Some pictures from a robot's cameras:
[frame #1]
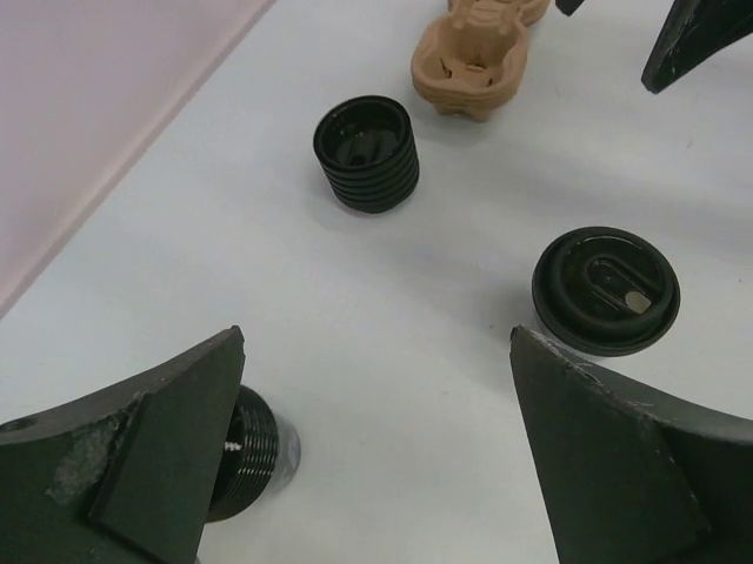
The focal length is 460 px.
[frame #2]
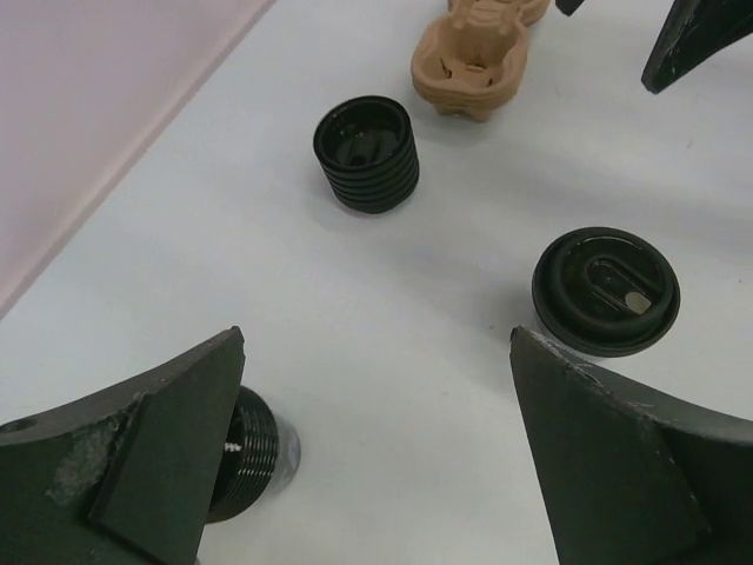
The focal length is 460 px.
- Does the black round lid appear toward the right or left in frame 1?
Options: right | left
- right
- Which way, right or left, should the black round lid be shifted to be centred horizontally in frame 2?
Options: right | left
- left
